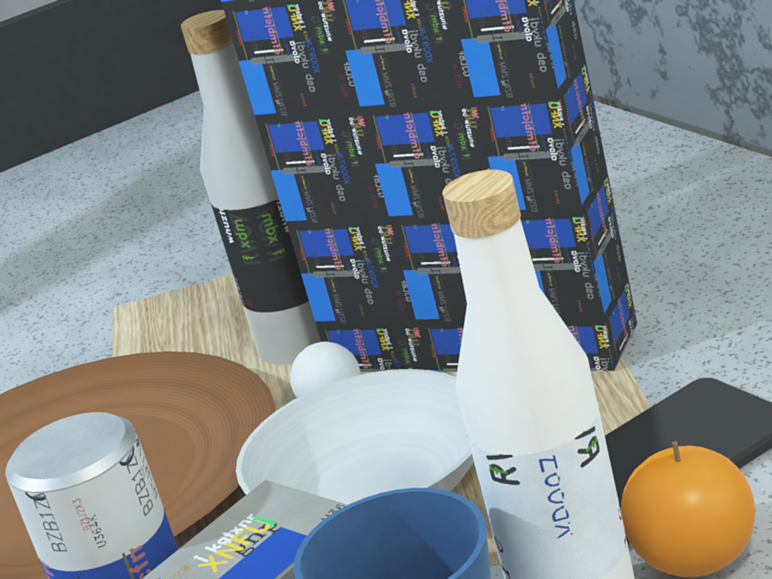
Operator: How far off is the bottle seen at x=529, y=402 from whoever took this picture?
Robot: 715 mm
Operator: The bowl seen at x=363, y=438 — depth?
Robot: 977 mm
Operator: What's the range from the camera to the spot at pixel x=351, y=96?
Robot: 966 mm
